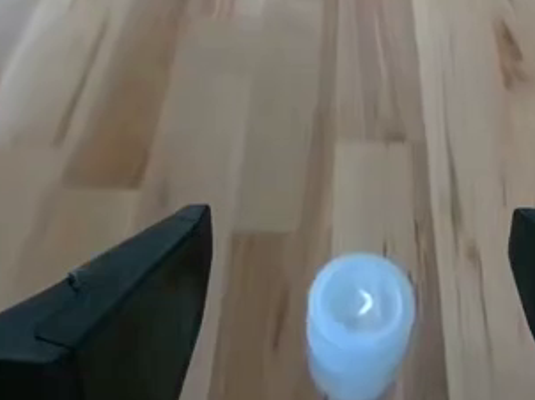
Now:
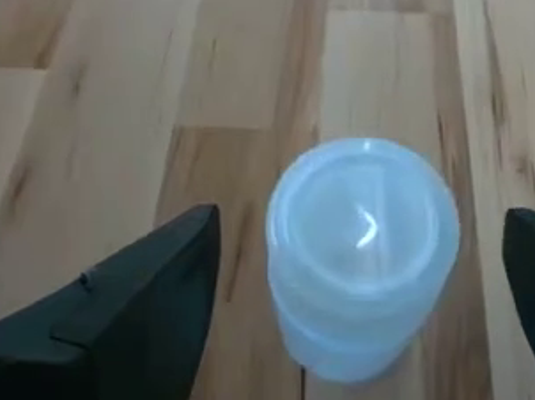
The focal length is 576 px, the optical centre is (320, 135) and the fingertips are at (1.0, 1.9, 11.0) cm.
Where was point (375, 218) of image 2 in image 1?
[371, 296]
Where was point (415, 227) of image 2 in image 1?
[392, 303]
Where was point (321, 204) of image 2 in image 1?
[340, 291]
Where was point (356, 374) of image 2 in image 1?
[360, 398]
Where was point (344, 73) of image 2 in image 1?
[349, 190]
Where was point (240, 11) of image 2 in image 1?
[273, 143]
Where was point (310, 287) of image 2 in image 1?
[332, 336]
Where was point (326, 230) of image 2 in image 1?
[341, 304]
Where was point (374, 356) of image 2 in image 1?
[370, 384]
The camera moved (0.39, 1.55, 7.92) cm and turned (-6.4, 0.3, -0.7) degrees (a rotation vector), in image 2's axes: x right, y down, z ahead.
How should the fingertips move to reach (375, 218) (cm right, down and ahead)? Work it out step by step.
Same point in image 1: (371, 296)
Lens distortion: small, but there's too little parallax to triangulate reliably
Depth by eye ≈ 9.1 cm
Right of the camera = (x − centre x) × depth ÷ focal length = (375 − 320) × 9.1 ÷ 576 = 0.9 cm
Down from the camera = (y − centre y) × depth ÷ focal length = (218 − 135) × 9.1 ÷ 576 = 1.3 cm
Offset = (right, down, depth) − fingertips = (0.9, 1.3, 9.1) − (1.0, 1.9, 11.0) = (-0.1, -0.6, -1.9) cm
Would the fingertips close on that exact spot? maybe
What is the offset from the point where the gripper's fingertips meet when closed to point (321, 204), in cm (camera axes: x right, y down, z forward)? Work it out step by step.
Same point in image 1: (340, 291)
Lens distortion: small
Corrected for the turn = (340, 291) rotated by (6.4, -0.3, 0.7) degrees = (335, 224)
Parallax in y = 224 − 204 = 20 px
Pixels from centre = 224 − 135 = 89 px
Depth = (focal length × move down − pixels from centre × move ahead) ÷ parallax = (576 × 1.55 − 89 × 7.92) ÷ 20 = (892.8 − 704.88) ÷ 20 = 187.92 ÷ 20 = 9.4 cm
Right of the camera = (x − centre x) × depth ÷ focal length = (321 − 320) × 9.4 ÷ 576 = 0.0 cm
Down from the camera = (y − centre y) × depth ÷ focal length = (204 − 135) × 9.4 ÷ 576 = 1.1 cm
Offset = (right, down, depth) − fingertips = (0.0, 1.1, 9.4) − (1.0, 1.9, 11.0) = (-1.0, -0.8, -1.6) cm
Would the fingertips close on that exact spot? maybe
